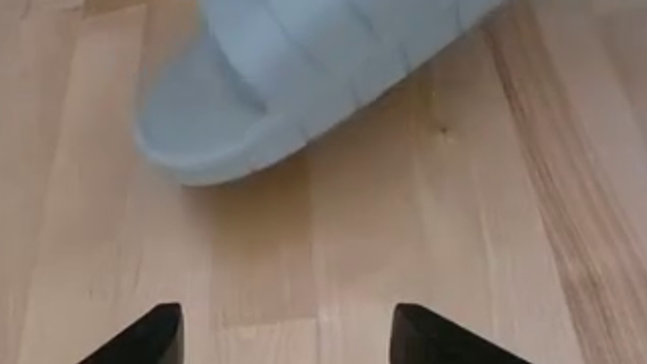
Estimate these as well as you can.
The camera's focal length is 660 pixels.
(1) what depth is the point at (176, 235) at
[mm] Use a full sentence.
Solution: From the look of it, the point at (176, 235) is 310 mm from the camera.
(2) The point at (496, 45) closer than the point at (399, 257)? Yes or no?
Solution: No.
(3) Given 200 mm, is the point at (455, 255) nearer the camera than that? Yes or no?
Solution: No.
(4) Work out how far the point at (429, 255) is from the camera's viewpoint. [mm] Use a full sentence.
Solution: The distance between the camera and the point at (429, 255) comes out to 282 mm.
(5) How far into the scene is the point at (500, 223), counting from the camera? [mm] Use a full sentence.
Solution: The point at (500, 223) lies at roughly 286 mm from the camera.
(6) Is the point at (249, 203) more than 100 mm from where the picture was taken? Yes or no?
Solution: Yes.
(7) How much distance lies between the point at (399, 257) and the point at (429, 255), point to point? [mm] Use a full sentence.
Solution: The real-world distance between the point at (399, 257) and the point at (429, 255) is approximately 12 mm.
